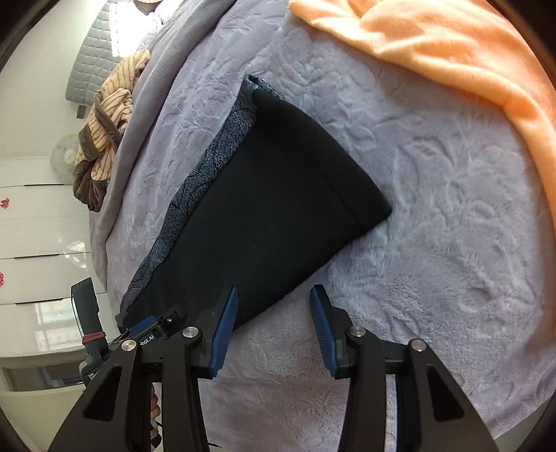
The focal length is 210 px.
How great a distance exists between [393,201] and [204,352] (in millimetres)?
113

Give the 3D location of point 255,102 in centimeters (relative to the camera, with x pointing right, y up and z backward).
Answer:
(-1.4, 10.0, -13.8)

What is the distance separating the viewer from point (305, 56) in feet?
0.42

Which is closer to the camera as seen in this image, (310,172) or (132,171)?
(310,172)

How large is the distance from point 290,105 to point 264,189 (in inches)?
2.42

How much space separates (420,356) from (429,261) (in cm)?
4.9

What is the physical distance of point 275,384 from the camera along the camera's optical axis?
151mm

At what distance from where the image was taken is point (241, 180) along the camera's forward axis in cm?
16.1

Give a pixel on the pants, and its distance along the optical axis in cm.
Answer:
(271, 209), 14.4 cm

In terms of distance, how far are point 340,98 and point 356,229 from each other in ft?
0.29

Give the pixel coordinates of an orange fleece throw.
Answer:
[451,45]

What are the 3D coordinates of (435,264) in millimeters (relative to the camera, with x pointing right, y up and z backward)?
(79, -14, -83)

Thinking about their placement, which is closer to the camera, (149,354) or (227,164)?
(149,354)

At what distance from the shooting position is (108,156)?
43.3 cm

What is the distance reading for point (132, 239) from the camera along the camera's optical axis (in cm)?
34.2

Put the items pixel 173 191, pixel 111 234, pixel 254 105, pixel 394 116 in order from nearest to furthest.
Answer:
pixel 394 116, pixel 254 105, pixel 173 191, pixel 111 234

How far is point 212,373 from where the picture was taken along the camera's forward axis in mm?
62

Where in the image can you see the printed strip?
(194, 180)

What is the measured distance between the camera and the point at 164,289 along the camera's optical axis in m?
0.25

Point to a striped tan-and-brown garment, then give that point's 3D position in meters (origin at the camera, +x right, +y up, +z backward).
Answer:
(104, 132), at (-0.443, 0.269, -0.376)

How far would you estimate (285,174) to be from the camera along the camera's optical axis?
0.14 metres
